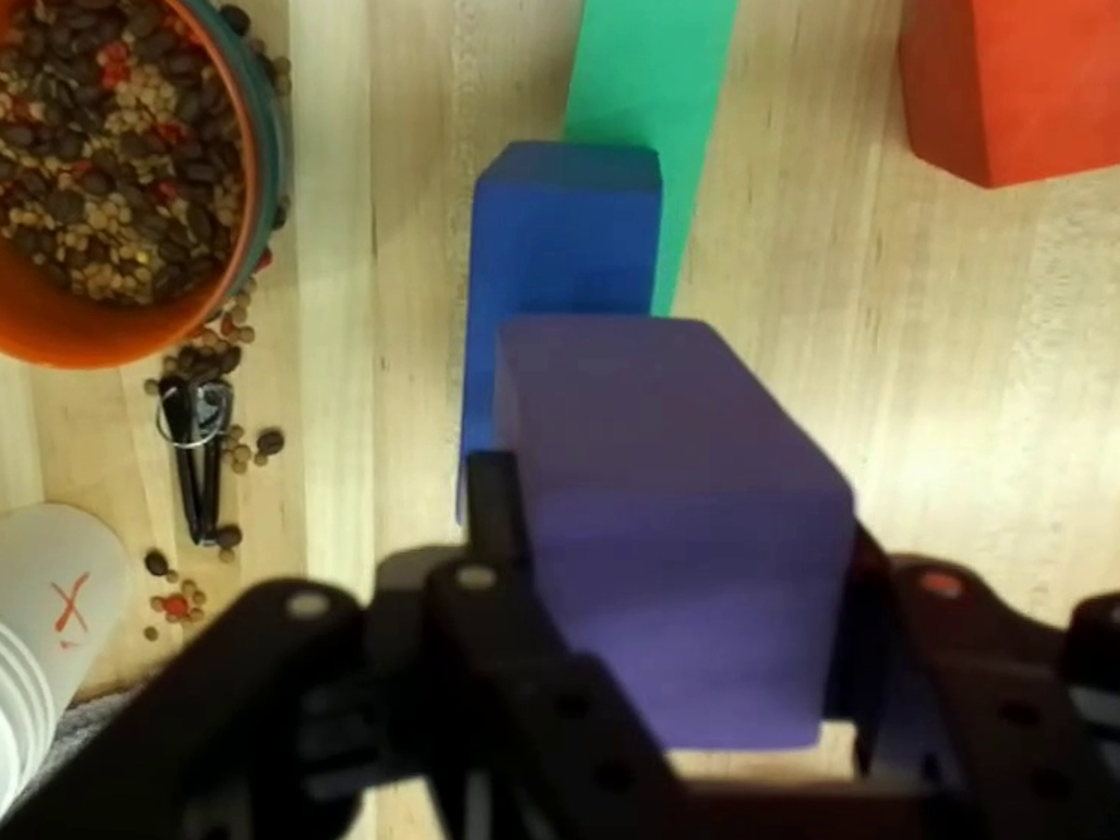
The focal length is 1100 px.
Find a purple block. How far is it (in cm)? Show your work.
Location: (689, 499)
Opposite edges: (532, 533), (854, 533)
Apparent size = 854 - 532 = 322 px
Real size: about 3.8 cm
Distance = focal length * real size / apparent size = 1100 * 3.8 / 322 = 13.0 cm
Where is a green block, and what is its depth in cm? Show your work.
Location: (656, 23)
Opposite edges: (565, 121), (705, 145)
Apparent size = sqrt((705 - 565)^2 + (145 - 121)^2) = 142 px
Real size: about 3.5 cm
Distance = focal length * real size / apparent size = 1100 * 3.5 / 142 = 27.1 cm
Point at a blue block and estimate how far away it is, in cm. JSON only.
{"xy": [562, 195], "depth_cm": 20.9}
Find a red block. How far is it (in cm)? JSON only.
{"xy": [1021, 45], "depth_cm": 25.6}
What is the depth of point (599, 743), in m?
0.09
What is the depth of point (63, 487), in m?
0.43
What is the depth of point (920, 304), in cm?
35.5
